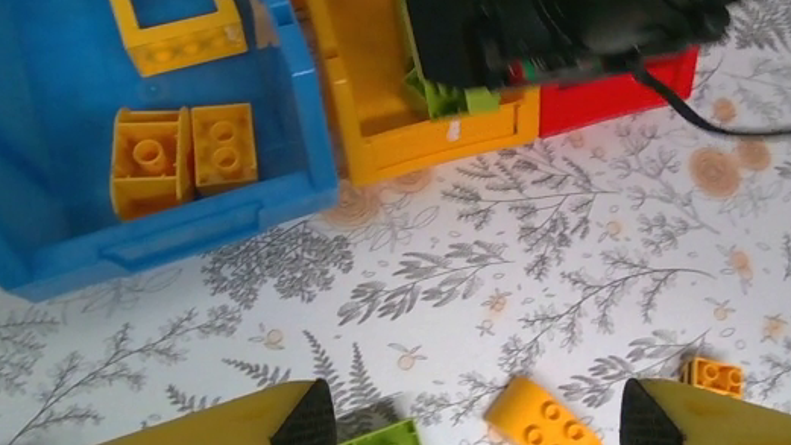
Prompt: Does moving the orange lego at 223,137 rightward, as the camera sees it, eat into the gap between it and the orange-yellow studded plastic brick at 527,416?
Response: yes

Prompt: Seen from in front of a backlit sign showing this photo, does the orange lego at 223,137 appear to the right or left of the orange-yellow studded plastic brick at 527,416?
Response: left

